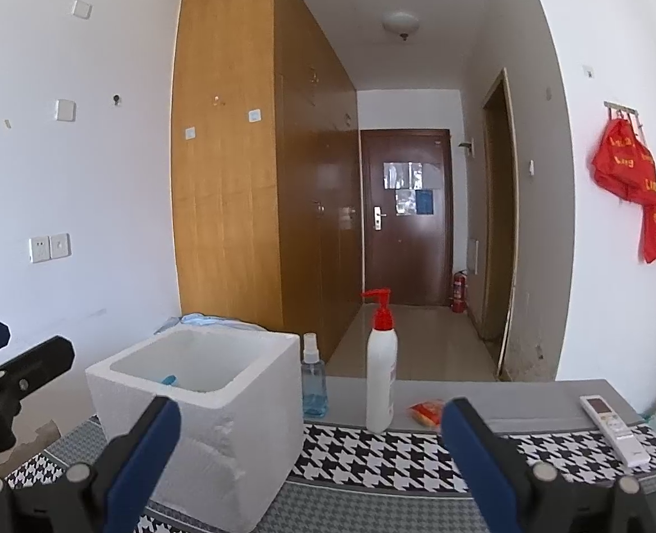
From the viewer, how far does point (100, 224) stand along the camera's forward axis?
1173 millimetres

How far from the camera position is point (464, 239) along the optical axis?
145.29 inches

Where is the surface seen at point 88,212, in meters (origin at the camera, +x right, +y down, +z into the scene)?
(-0.932, -0.242, 1.106)

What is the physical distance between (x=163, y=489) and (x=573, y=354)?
1524 mm

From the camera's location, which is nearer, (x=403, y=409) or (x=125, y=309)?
(x=403, y=409)

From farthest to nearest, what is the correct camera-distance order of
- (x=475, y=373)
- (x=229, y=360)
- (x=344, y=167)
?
1. (x=344, y=167)
2. (x=475, y=373)
3. (x=229, y=360)

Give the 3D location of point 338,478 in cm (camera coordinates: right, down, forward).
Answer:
(1.5, 24.5, 34.6)

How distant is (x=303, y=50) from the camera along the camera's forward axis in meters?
1.81

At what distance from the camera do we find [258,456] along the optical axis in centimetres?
27.7

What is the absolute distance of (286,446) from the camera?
345mm

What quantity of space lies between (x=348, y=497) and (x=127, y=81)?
172.0 cm

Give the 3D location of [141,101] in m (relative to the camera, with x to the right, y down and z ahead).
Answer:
(-0.867, -0.817, 1.340)

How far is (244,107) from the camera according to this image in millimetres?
1469

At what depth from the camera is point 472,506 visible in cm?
27.8

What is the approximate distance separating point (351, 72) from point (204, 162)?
2.38 metres

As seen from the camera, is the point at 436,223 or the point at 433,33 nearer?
the point at 433,33

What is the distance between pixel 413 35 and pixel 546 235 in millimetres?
1994

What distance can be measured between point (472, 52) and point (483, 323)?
244.1 cm

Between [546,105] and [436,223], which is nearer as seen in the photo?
[546,105]

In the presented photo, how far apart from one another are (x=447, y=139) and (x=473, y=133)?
0.57 metres

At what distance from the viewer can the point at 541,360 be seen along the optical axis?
1.39 m

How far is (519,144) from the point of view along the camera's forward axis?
5.660 feet

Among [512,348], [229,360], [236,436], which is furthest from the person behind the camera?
[512,348]
